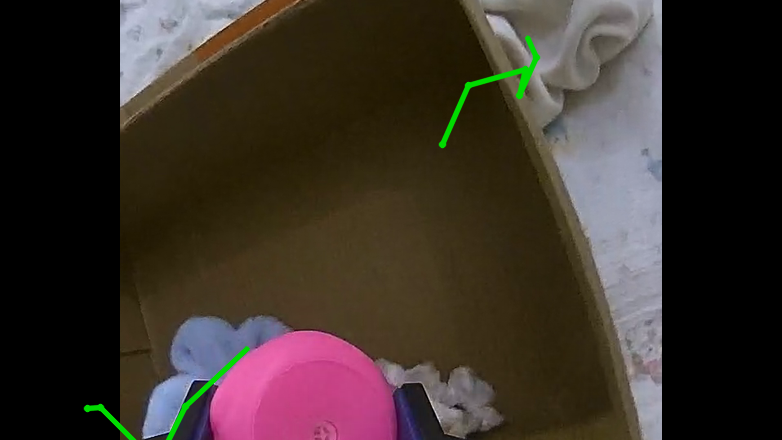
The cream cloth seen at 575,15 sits 22.6 cm from the camera.
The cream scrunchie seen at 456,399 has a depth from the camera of 21.1 cm.
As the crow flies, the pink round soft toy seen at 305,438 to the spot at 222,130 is 17.2 cm.
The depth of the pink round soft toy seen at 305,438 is 9.6 cm.
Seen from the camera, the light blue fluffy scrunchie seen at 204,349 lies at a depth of 22.9 cm.
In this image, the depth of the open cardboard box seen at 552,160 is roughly 13.3 cm.
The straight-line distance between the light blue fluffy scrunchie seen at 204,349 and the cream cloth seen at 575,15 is 24.9 cm.
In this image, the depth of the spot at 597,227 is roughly 23.3 cm.
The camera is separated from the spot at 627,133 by 24.1 cm.
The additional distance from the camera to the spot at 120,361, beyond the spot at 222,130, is 5.4 cm.
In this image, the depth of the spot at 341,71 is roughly 21.5 cm.
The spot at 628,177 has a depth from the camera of 23.3 cm.
